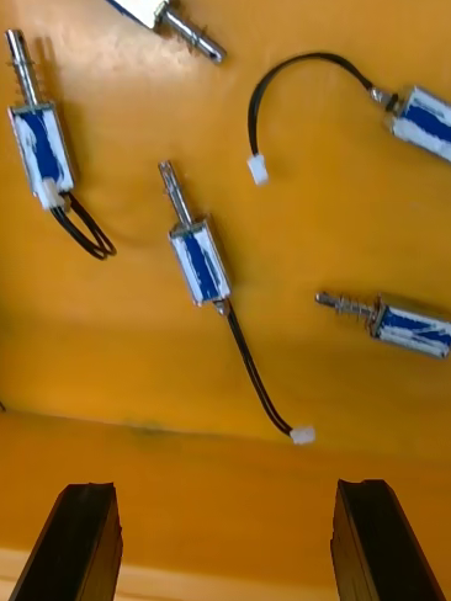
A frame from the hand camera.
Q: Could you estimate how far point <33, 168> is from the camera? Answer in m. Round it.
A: About 0.17 m.
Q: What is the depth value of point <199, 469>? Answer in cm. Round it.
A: About 21 cm.
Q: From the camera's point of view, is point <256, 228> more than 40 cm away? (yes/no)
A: No.
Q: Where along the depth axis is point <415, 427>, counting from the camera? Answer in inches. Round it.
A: About 8 in.
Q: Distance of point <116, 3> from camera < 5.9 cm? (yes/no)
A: No.
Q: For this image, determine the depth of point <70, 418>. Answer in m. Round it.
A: About 0.23 m.
